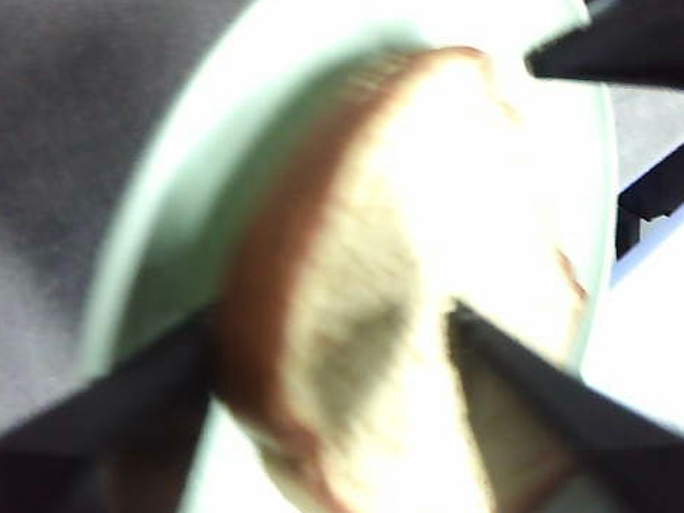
Relative to the gripper's fingertips, the bread located at x=440, y=172 is positioned 2.1 cm to the right, 2.9 cm up and 0.8 cm forward.
